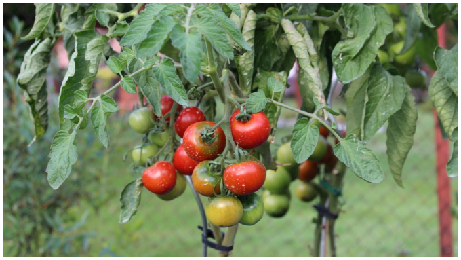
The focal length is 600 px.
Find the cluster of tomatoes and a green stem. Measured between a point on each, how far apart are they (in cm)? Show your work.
Cluster of tomatoes: pixel (206, 161), depth ≈ 83.2 cm
Green stem: pixel (214, 72), depth ≈ 78.3 cm
Offset across the image ≈ 11.9 cm
Depth offset = 83.2 − 78.3 = 4.9 cm
Straight-line distance = √(offset across the image² + depth offset²) = √(11.9² + 4.9²) = 12.9 cm
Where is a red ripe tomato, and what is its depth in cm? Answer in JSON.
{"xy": [200, 144], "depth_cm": 81.7}
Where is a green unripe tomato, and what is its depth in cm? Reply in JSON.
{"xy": [251, 209], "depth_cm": 85.1}
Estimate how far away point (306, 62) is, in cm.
89.3
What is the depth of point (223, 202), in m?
0.823
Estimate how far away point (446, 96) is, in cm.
95.8
